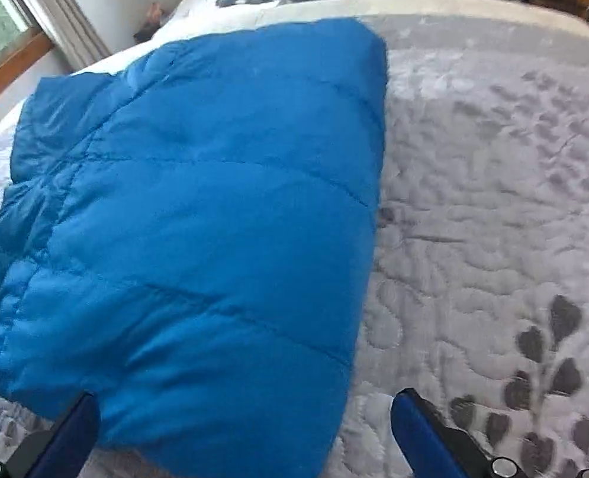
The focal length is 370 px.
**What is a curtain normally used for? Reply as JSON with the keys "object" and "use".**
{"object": "curtain", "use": "covering a window to block light and give privacy"}

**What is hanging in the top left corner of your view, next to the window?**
A curtain

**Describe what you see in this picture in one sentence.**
A folded blue quilted garment, likely a puffer jacket, lies on a grey bedspread with a dark leaf pattern, with my gripper's fingertips visible at the bottom edge.

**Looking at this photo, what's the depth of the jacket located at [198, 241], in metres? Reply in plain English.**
Estimated at 0.126 m.

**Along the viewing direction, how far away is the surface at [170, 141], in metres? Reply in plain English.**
It's about 0.162 m away.

